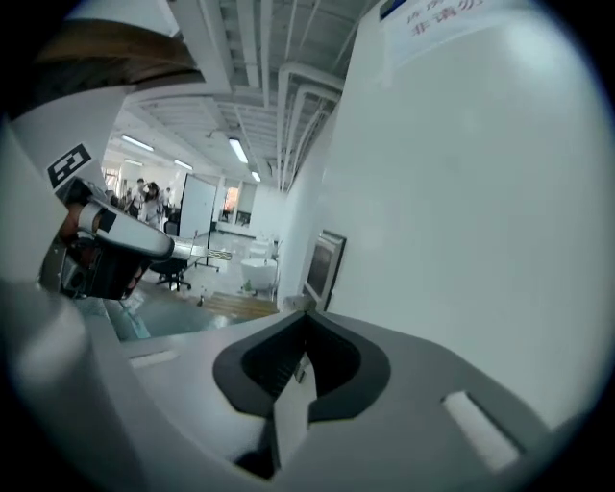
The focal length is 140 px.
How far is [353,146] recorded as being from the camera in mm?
210

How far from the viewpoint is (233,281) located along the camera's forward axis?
2.526m

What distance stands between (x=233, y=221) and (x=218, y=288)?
2.501 meters

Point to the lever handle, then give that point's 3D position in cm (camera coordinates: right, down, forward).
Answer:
[296,305], at (-1.9, 10.1, 22.3)

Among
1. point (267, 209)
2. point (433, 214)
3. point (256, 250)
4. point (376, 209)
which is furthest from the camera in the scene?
point (267, 209)

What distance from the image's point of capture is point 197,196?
1713 mm

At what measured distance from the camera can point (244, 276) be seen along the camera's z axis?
241.1 cm

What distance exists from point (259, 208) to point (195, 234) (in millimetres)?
2355

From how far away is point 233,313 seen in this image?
5.339ft

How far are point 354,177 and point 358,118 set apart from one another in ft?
0.386

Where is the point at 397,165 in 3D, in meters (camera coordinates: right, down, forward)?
(0.096, -0.083, 0.132)

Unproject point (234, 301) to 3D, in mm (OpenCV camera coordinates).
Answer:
(-1065, 858, 1903)

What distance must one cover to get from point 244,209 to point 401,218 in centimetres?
459.0

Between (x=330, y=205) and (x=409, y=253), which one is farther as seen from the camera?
(x=330, y=205)

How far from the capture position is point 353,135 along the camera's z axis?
212 millimetres

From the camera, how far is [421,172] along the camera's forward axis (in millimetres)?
107

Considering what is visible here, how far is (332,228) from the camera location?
23.9 cm

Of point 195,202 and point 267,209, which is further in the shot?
point 267,209
